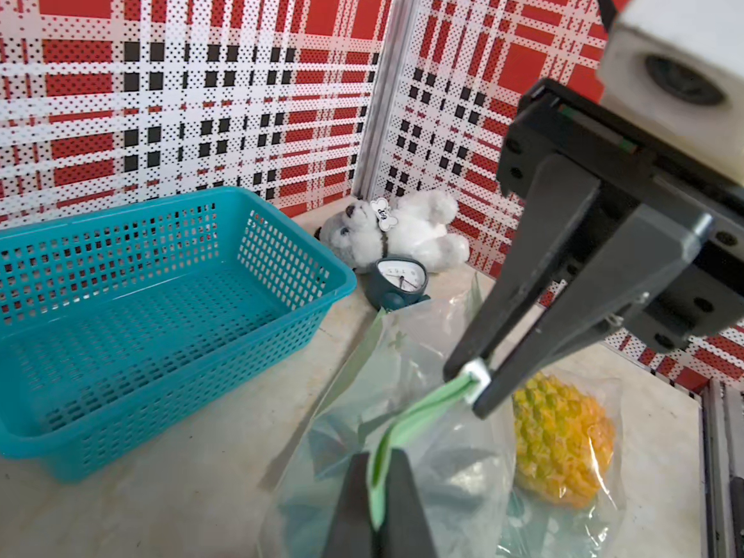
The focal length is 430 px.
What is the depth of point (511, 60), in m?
0.77
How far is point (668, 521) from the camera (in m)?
0.48
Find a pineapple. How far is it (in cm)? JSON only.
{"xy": [562, 423], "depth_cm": 42.6}
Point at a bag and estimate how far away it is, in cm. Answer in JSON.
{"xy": [566, 498], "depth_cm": 40.9}
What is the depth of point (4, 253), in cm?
44.3
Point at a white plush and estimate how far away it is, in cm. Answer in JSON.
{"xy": [426, 210], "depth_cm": 70.5}
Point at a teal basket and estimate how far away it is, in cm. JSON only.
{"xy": [101, 320], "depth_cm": 51.1}
